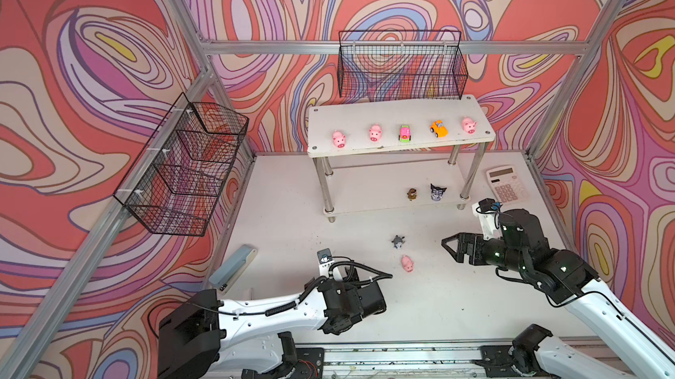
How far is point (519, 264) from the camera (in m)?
0.549
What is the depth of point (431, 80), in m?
1.038
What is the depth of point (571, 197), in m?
1.025
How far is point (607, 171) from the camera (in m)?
0.855
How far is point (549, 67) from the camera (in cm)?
99.3
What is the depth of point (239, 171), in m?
1.197
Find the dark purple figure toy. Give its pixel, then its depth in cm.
(437, 192), 95.9 cm
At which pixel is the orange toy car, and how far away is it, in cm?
(436, 128), 77.7 cm
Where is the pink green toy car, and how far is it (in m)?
(404, 136), 0.749 m
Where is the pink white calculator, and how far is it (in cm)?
(506, 184), 110.4 cm
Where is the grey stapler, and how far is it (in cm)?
(231, 271), 85.6 cm
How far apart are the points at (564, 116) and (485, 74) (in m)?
0.334
